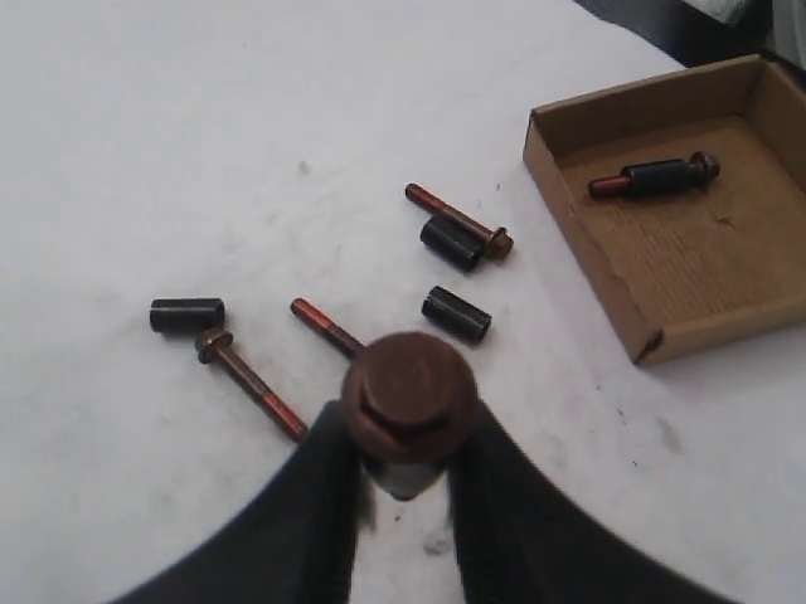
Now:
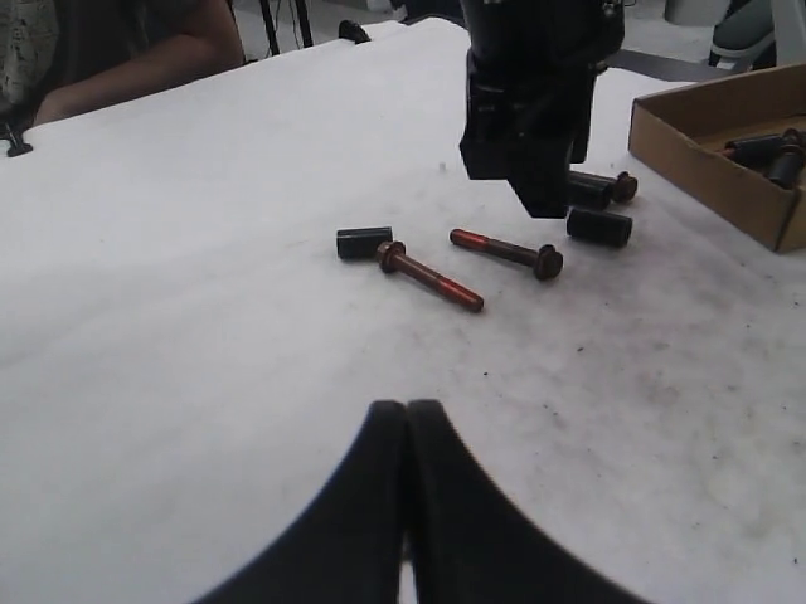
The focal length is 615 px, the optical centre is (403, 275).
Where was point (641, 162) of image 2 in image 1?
[534, 184]
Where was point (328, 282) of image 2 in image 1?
[139, 373]
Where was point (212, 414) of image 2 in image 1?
out of view
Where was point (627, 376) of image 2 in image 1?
[437, 559]
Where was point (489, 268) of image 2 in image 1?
[326, 365]
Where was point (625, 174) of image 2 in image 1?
[502, 230]
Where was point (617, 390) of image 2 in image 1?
[422, 580]
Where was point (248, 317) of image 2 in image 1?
[42, 428]
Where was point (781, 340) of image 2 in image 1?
[604, 514]
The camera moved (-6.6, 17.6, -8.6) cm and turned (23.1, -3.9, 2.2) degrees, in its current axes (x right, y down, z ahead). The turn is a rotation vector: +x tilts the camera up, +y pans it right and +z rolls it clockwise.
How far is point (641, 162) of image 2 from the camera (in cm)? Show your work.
Same point in image 1: (534, 184)
Lens distortion: small
With the camera's turn undone = (534, 184) rotated by (-23.1, 3.9, -2.2) degrees = (583, 431)
Parallax in y = 431 - 162 = 269 px
Pixels from centre = 431 - 275 = 156 px
Depth = (focal length × move down - pixels from centre × move ahead) / parallax = (615 × 17.6 - 156 × (-8.6)) / 269 = (10824 - (-1341.6)) / 269 = 12165.6 / 269 = 45.2 cm
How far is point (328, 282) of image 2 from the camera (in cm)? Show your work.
Same point in image 1: (139, 373)
Lens distortion: small
With the camera's turn undone = (139, 373) rotated by (-23.1, 3.9, -2.2) degrees = (158, 666)
Parallax in y = 666 - 282 = 384 px
Pixels from centre = 666 - 275 = 391 px
Depth = (focal length × move down - pixels from centre × move ahead) / parallax = (615 × 17.6 - 391 × (-8.6)) / 384 = (10824 - (-3362.6)) / 384 = 14186.6 / 384 = 36.9 cm
